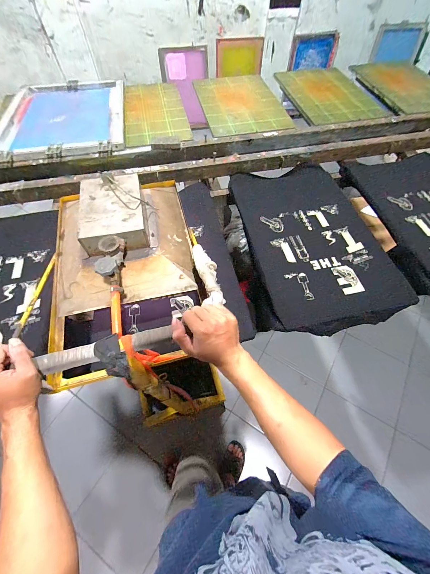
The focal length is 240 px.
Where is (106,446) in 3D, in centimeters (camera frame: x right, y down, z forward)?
(-59.4, 88.7, 133.1)

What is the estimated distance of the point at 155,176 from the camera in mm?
899

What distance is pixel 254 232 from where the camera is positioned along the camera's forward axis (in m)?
0.810

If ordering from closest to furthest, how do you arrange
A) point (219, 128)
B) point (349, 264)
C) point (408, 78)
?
point (349, 264)
point (219, 128)
point (408, 78)

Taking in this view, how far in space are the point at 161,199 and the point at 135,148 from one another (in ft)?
1.314

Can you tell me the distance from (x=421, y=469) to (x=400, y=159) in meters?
1.647

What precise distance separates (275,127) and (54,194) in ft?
3.212

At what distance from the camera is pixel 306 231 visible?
0.814 m

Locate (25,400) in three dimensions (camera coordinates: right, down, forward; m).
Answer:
(-0.279, 0.169, 0.360)

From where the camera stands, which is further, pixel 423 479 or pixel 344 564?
pixel 423 479

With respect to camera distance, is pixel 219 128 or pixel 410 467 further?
pixel 410 467

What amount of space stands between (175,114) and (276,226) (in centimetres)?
84.5

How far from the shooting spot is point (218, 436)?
4.041 feet

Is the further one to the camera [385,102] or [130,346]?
[385,102]

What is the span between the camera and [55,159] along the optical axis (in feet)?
3.133

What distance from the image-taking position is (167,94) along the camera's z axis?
1.331 m

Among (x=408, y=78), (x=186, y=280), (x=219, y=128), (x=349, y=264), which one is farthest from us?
(x=408, y=78)

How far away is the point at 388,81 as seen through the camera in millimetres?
1372

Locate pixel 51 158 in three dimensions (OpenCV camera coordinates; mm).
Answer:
(-619, -485, 954)

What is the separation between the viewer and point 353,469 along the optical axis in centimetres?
31.8

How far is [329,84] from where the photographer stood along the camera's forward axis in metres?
1.291

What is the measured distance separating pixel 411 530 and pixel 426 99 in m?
1.733

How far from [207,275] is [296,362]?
1.543 metres
